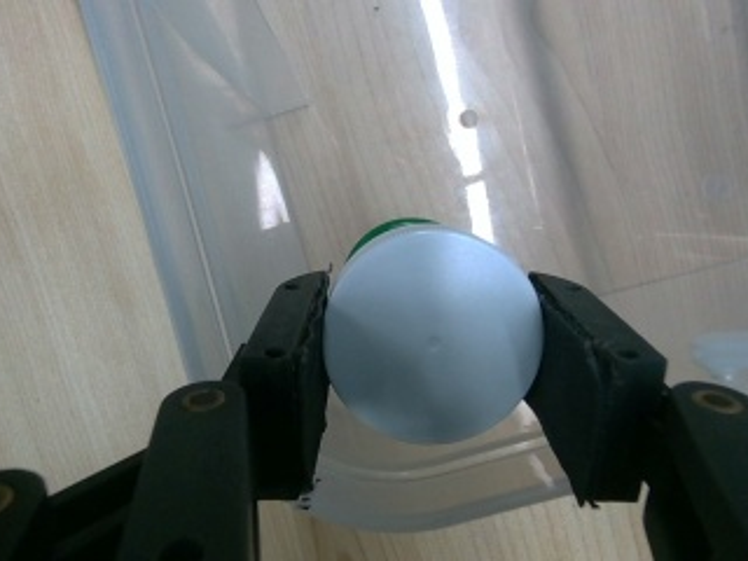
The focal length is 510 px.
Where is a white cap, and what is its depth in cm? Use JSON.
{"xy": [433, 314], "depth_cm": 8.6}
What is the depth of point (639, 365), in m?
0.069
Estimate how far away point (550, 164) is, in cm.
17.7
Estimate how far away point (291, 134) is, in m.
0.177
